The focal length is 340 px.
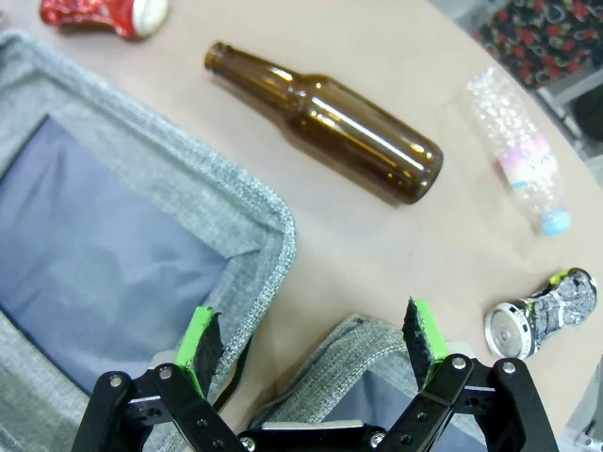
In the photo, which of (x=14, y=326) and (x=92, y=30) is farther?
(x=92, y=30)

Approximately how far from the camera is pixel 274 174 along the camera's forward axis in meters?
0.27

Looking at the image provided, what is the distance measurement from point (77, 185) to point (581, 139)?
1.92m

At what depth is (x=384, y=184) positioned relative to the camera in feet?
0.81

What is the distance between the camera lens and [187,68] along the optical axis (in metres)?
0.26

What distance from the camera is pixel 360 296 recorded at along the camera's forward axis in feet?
0.88

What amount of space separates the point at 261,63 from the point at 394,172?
0.13m

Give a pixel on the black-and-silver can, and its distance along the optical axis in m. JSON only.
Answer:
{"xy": [542, 309], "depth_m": 0.249}

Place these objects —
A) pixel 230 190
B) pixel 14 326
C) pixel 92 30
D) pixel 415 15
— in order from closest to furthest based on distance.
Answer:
pixel 230 190 → pixel 14 326 → pixel 92 30 → pixel 415 15

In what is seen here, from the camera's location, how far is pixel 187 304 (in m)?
0.24

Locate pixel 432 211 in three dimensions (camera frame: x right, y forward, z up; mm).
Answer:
(115, 285, 18)

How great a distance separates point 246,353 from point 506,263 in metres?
0.25

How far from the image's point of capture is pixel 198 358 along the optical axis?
10.8 centimetres

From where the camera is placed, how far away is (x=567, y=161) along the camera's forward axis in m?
0.33

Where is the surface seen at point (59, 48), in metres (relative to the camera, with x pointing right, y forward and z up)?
(-0.242, 0.245, 0.184)

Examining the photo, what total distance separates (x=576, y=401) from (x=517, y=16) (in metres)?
0.93

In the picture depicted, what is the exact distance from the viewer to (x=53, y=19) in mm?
213

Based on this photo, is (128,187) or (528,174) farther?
(528,174)
